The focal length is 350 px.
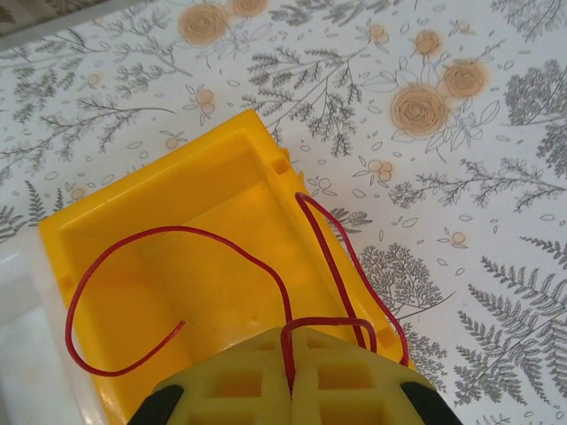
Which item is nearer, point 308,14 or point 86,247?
point 86,247

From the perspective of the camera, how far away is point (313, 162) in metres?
0.243

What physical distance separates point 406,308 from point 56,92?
0.308m

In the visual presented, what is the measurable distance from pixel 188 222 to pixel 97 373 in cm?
11.1

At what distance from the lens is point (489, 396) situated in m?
0.204

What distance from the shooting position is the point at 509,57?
24.8cm

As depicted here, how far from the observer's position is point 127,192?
0.165 m

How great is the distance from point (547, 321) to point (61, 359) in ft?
0.874

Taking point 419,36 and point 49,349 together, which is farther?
point 419,36

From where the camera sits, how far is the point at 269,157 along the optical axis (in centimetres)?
16.4

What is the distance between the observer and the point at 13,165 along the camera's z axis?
0.262 metres

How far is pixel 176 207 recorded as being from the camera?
20.3 cm

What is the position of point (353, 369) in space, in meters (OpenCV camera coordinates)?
(0.014, 0.032, 0.071)

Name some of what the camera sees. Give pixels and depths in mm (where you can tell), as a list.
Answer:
- yellow bin (205, 150): 168 mm
- red wire (221, 239)

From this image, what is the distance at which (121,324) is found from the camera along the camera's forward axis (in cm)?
17.0

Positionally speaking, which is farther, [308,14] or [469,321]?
[308,14]

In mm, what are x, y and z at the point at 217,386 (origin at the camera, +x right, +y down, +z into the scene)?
(-14, 34, 68)

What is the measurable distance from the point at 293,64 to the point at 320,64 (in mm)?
20
